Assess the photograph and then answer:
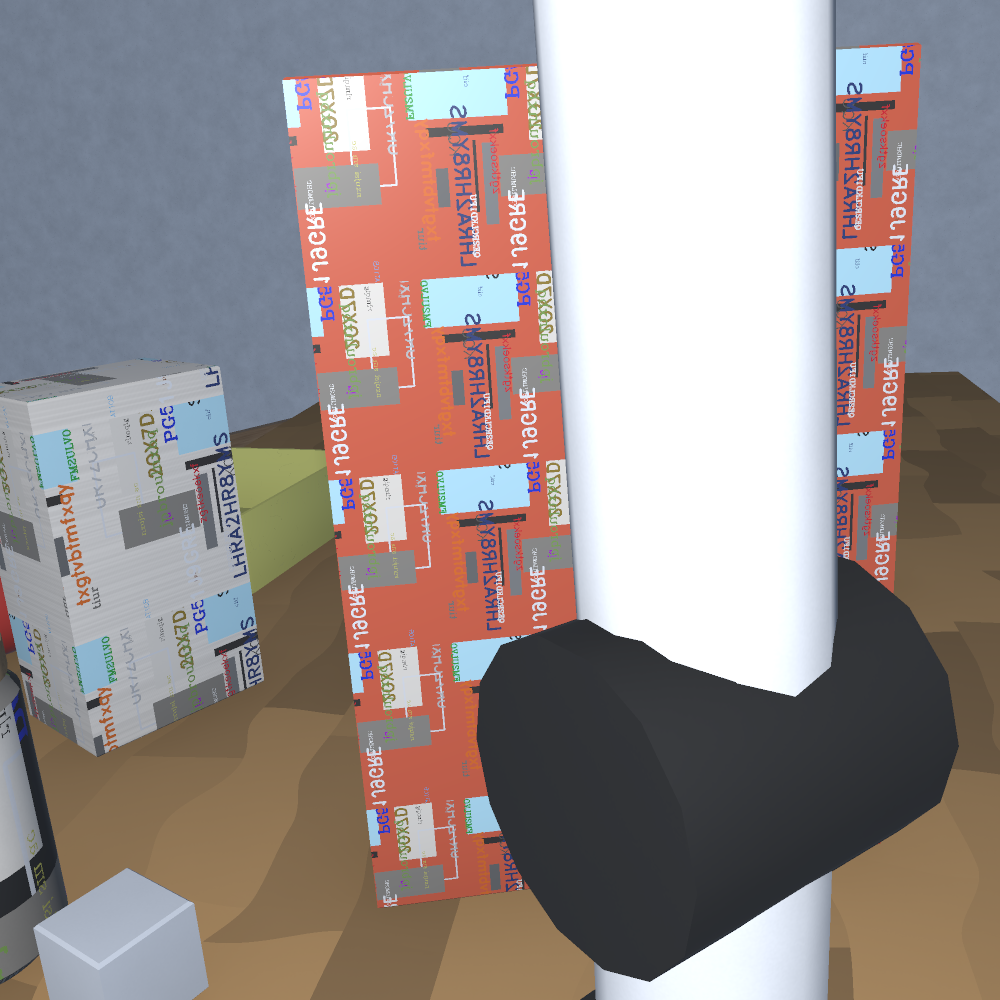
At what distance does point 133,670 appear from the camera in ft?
1.616

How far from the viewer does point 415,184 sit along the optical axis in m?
0.302

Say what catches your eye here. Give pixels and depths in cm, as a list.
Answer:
- block [123, 944]: 31.0 cm

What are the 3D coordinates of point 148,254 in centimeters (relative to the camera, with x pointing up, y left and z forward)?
(80.6, 115.5, 340.6)

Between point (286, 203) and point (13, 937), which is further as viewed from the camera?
point (286, 203)

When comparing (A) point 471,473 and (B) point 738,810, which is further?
(A) point 471,473

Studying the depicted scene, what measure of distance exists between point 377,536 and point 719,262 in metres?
0.185

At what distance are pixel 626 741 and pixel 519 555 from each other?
15.9 centimetres

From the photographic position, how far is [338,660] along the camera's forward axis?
0.571m

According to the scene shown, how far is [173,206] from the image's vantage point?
3.336 meters

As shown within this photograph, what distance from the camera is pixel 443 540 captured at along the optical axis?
1.095 feet

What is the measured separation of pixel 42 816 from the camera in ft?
1.162

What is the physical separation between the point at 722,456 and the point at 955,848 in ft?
0.911

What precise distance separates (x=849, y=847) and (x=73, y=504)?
368 mm

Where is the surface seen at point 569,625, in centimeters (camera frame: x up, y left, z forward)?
(-2.4, -1.4, 20.2)

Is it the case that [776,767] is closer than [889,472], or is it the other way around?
[776,767]

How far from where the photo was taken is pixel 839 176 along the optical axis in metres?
0.315

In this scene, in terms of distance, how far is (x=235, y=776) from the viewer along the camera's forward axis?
0.462 m
